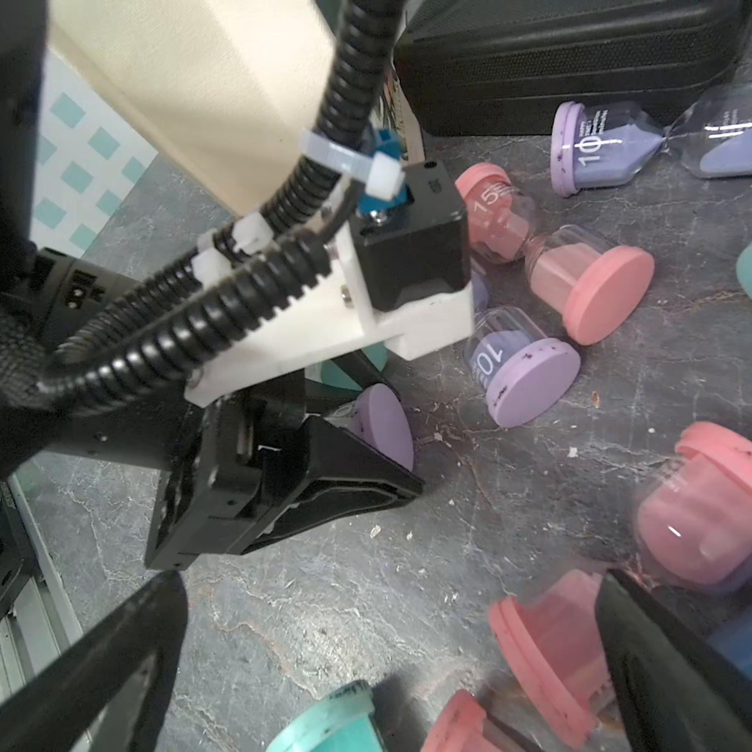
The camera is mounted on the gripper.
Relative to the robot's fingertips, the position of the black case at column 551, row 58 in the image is higher.
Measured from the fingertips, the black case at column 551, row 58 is 25.6 centimeters away.
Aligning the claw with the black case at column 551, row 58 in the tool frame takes 8.2 centimeters to the right and 12.4 centimeters up.
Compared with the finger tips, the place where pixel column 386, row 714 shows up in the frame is lower.
